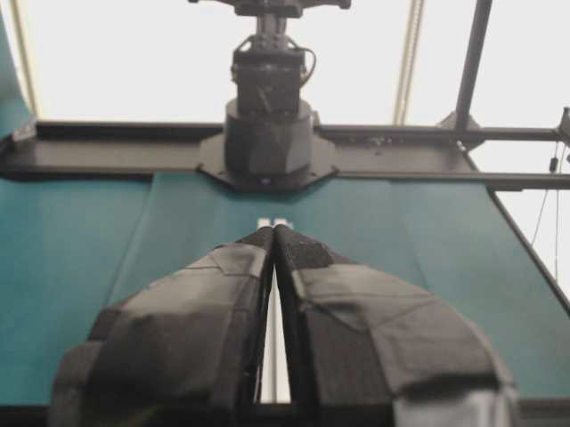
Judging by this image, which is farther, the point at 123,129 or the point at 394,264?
the point at 123,129

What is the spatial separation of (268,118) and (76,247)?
0.877 ft

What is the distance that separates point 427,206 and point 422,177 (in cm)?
6.1

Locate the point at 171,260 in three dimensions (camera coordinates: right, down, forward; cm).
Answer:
(-10.8, 5.3, 59.5)

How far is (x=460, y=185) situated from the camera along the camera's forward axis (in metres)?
0.773

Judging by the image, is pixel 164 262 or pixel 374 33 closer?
pixel 164 262

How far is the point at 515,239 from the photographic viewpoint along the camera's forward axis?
0.662 m

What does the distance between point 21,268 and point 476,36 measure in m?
0.678

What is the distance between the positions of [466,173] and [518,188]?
0.072 metres

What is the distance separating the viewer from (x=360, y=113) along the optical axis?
4.245ft

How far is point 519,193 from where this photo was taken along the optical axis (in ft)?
2.527

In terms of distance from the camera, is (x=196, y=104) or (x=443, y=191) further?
(x=196, y=104)

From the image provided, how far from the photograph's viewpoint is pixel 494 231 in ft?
2.217

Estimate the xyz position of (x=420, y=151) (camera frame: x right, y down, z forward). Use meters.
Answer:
(0.216, -0.086, 0.839)

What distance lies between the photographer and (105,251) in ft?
2.022

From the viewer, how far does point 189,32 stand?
1.146 metres

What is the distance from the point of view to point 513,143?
89.4 cm
